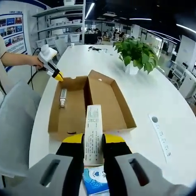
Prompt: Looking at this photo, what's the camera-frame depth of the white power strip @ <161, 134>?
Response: 30.7 cm

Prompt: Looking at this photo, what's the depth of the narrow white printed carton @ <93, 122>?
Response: 13.1 cm

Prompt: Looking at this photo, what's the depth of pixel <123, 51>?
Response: 56.7 cm

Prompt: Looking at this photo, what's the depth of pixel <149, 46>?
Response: 48.1 cm

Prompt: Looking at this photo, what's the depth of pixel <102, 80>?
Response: 47.7 cm

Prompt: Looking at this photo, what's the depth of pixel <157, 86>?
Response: 59.7 cm

